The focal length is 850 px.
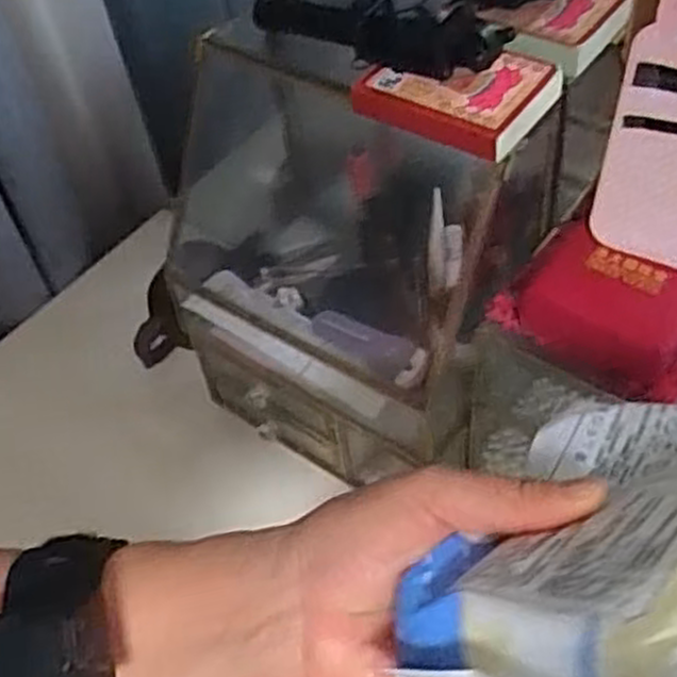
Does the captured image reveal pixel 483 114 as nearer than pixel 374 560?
No

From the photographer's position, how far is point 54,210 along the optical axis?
78.9cm

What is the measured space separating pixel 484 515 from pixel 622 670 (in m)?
0.09

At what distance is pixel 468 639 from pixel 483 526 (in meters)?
0.05

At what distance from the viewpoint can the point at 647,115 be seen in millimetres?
458

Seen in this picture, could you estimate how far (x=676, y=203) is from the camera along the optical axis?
1.569 feet

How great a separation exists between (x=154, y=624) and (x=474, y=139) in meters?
0.30

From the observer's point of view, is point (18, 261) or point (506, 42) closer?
point (506, 42)

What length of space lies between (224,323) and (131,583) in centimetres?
36.7

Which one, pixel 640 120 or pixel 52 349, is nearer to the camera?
pixel 640 120

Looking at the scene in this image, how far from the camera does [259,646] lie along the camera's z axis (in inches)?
11.60

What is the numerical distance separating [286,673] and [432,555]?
2.51 inches

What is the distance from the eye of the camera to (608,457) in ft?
1.04

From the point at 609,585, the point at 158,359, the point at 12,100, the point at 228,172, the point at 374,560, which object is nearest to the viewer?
the point at 609,585

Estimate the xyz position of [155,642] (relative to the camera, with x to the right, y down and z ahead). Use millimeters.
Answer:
(-63, 105, 299)

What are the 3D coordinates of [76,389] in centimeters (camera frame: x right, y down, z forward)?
(-25.2, 4.8, 82.8)

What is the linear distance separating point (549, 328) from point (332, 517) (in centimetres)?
25.4

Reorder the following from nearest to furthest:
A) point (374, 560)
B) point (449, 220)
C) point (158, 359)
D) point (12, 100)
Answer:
point (374, 560)
point (449, 220)
point (12, 100)
point (158, 359)

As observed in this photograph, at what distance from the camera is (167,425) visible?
82.7 centimetres

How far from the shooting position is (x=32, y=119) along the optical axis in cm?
75.2

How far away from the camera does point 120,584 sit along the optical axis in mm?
309

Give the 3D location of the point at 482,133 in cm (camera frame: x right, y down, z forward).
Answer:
(8.0, -11.4, 46.7)

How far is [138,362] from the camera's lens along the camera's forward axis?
2.693 feet
